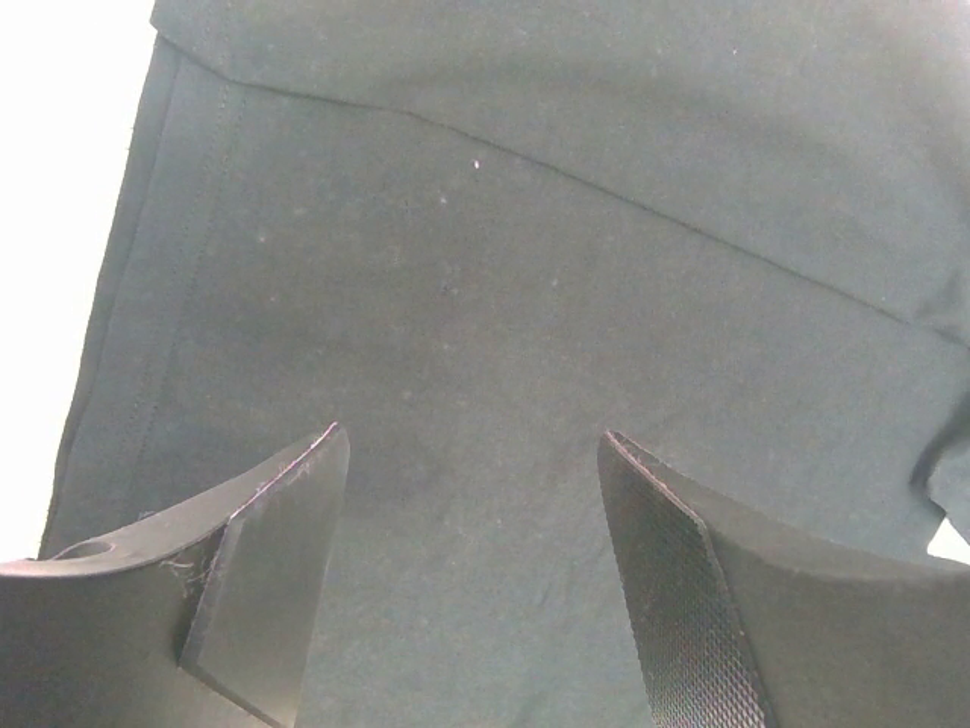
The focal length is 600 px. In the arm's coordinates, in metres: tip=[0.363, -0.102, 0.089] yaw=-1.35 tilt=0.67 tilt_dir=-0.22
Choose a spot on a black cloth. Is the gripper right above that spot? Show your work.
Black cloth: pixel (490, 235)
Going straight down, the gripper lands at: (404, 365)
Error right in the image ~ 0.032 m
Error up in the image ~ 0.045 m
Image right, in the arm's axes = (cos(yaw), sin(yaw)) = (cos(-1.35), sin(-1.35)) = (0.219, -0.976)
Image up, in the arm's axes = (-sin(yaw), cos(yaw)) = (0.976, 0.219)
Move = error right * image right + error up * image up = 0.032 * (0.219, -0.976) + 0.045 * (0.976, 0.219) = (0.051, -0.021) m
Target = tip + move = (0.363, -0.102) + (0.051, -0.021) = (0.414, -0.123) m
Distance to move = sqrt(0.051**2 + (-0.021)**2) = 0.055 m
Lined up (within 0.02 m)? 0.055 >= 0.02, so no
